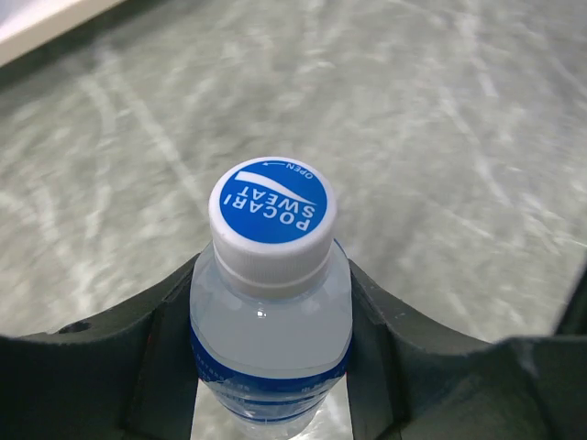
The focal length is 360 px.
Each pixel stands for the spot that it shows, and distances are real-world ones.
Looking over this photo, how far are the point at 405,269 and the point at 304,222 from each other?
23.2 cm

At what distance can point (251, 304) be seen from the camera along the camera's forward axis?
0.091m

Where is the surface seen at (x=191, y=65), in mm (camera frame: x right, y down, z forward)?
(-86, -134, 304)

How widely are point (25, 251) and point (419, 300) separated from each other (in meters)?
0.302

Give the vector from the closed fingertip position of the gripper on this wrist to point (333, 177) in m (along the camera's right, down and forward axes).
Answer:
(0.040, -0.055, 0.147)

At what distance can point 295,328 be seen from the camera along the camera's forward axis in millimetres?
94

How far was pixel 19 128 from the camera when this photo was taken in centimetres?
28.0

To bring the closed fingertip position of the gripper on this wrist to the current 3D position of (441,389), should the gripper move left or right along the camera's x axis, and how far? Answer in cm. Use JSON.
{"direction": "right", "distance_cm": 2.7}

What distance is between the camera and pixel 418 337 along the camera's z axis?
70 millimetres

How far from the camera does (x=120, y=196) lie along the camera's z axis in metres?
0.277

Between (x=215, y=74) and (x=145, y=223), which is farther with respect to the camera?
(x=215, y=74)

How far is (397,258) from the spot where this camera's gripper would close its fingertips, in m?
0.166

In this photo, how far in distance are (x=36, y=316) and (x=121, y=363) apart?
246 mm

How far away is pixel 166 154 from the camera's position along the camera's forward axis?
0.942 feet

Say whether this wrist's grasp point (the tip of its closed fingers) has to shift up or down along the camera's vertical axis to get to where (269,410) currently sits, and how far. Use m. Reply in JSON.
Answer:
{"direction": "down", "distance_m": 0.042}

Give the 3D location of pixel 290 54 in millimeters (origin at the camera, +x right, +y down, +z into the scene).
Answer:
(-2, -148, 315)

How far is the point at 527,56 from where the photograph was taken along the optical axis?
1.109 feet

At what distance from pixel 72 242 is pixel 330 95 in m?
0.238

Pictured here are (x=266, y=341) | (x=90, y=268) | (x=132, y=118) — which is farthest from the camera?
(x=132, y=118)

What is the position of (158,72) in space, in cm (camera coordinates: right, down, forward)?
(-11.3, -12.6, 30.0)

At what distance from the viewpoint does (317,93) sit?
310 mm

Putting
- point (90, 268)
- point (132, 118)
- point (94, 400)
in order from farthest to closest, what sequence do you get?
point (132, 118) → point (90, 268) → point (94, 400)

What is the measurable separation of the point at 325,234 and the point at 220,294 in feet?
0.119

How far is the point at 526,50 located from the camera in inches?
13.37

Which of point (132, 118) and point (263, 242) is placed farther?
point (132, 118)

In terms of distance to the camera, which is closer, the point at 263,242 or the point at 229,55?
the point at 263,242
